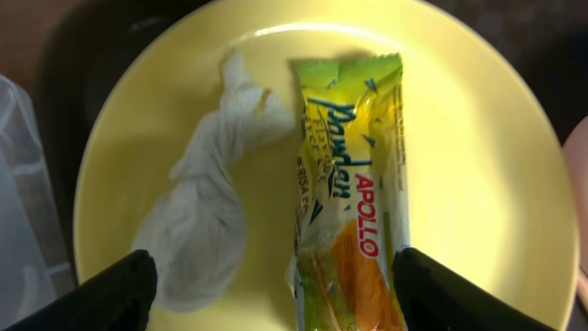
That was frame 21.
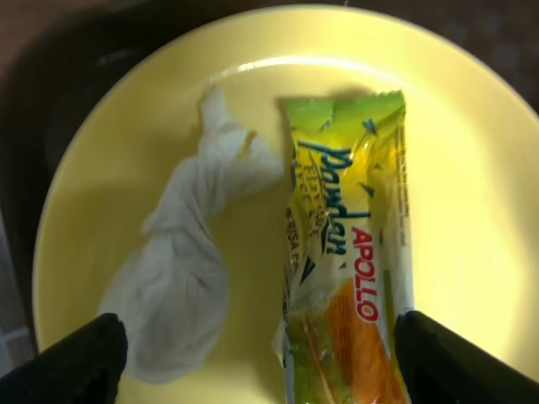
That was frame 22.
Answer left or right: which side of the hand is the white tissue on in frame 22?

Left.

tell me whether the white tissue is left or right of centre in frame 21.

Left.

